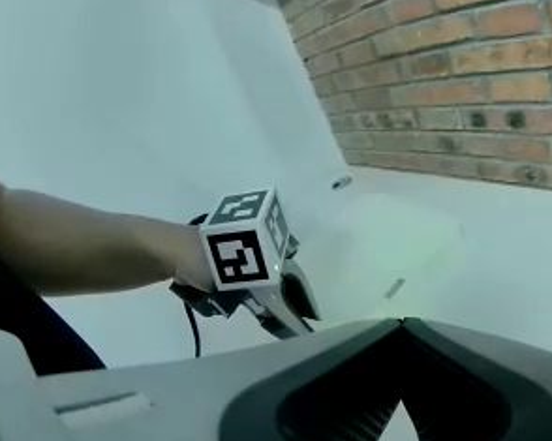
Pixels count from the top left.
Question: Which of pixel (475, 106) or pixel (280, 124) is the shorter distance from the camera?
Answer: Pixel (475, 106)

Question: What is the depth value of pixel (164, 12)?
Answer: 29.2 inches

Question: Please estimate how far pixel (400, 44) lies from pixel (280, 124).
Answer: 17.1 inches

Question: Let me know the depth of pixel (239, 111).
Answer: 31.6 inches

Question: camera to pixel (474, 186) distance pls
Answer: 19.2 inches

Question: Figure out whether pixel (400, 44) or pixel (547, 316) is nearer the camera.
Answer: Pixel (547, 316)

